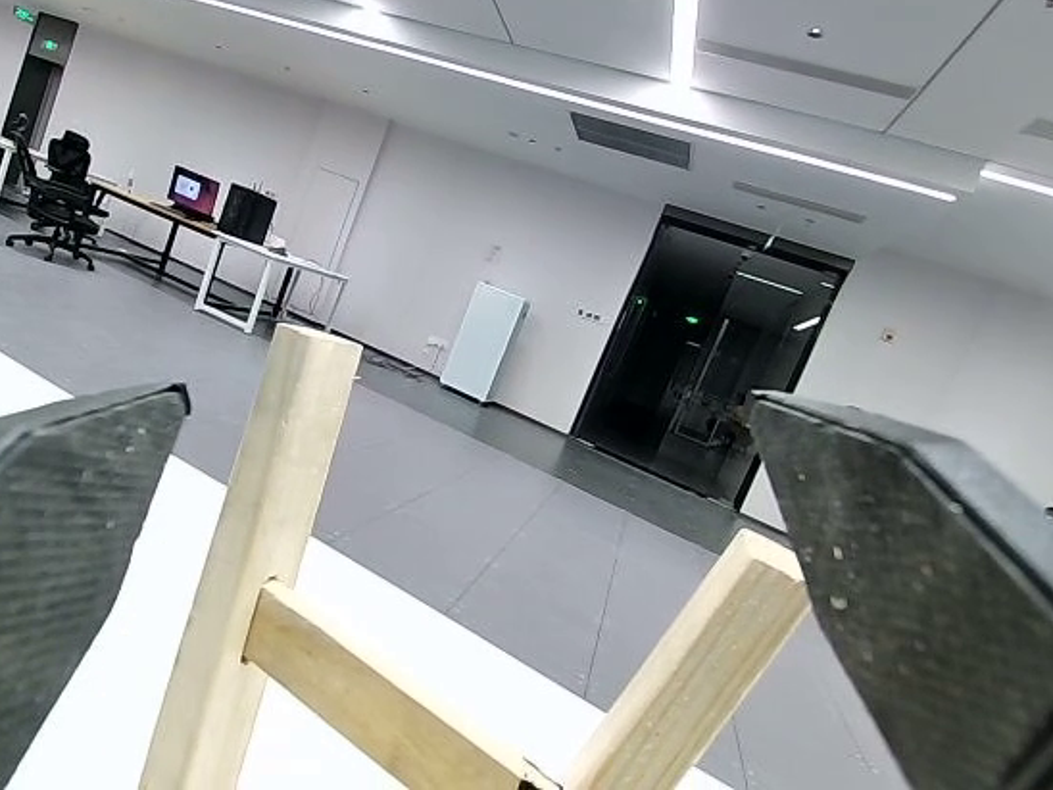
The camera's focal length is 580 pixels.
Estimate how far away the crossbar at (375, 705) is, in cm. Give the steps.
True span ≈ 2.8 cm
Endpoints: (350, 743), (398, 674)
Apparent span = sqrt((398 - 350)^2 + (743 - 674)^2) = 84 px
Depth = focal length * true span / apparent span = 580 * 2.8 / 84 = 19.3 cm
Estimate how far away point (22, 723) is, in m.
0.061
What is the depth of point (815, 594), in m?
0.078
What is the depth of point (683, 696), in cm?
15.5
